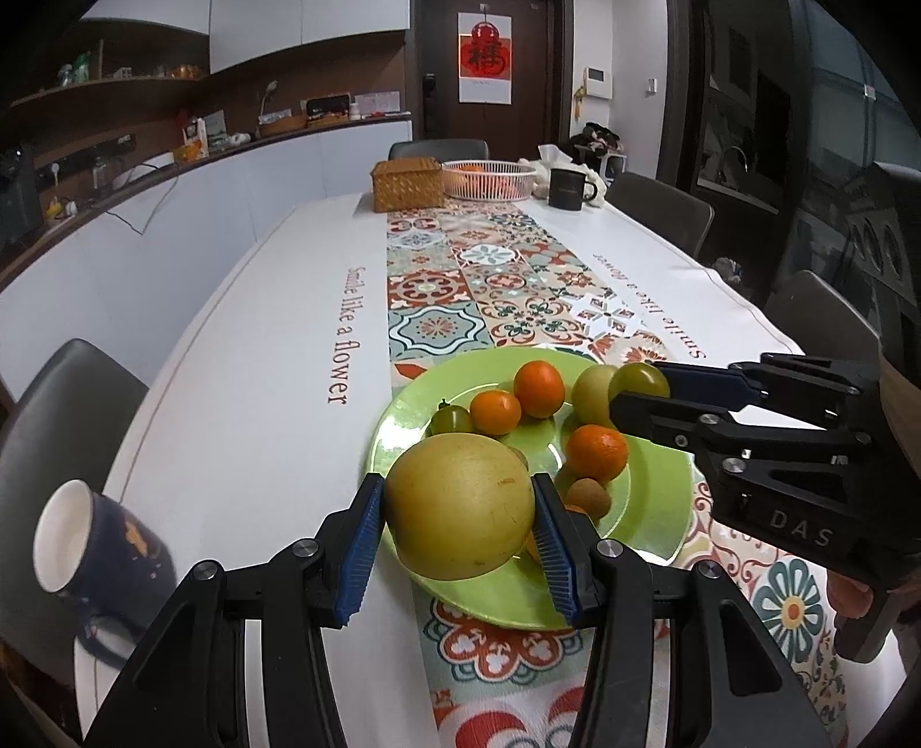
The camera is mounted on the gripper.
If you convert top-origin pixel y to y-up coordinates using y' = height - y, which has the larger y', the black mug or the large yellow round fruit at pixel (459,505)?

The black mug

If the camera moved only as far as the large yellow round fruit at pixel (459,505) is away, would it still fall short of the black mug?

Yes

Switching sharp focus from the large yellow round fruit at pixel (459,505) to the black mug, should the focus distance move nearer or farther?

Farther

